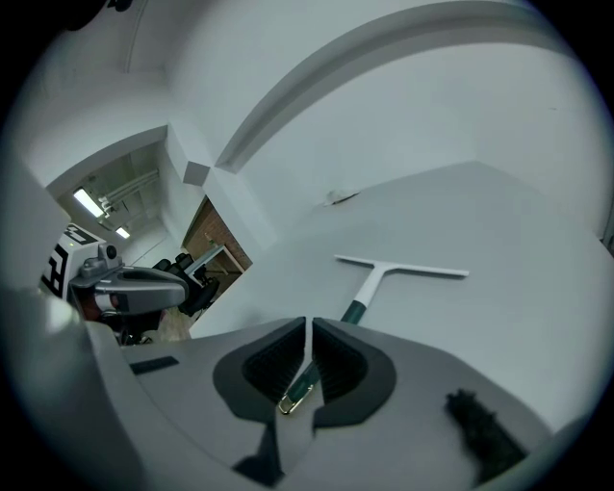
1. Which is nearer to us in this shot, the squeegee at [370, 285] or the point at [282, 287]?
The squeegee at [370, 285].
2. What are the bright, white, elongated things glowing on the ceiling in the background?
Ceiling lights
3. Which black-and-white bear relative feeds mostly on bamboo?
The giant panda
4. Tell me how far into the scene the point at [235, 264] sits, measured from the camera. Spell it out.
Two hundred fifty-four centimetres.
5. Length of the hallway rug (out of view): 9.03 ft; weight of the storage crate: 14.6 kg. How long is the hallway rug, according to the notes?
9.03 ft
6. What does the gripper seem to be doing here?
Picking up or handling a squeegee
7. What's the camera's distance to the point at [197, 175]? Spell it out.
One hundred sixteen centimetres.
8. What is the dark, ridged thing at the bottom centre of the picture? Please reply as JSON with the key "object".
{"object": "gripper jaws"}
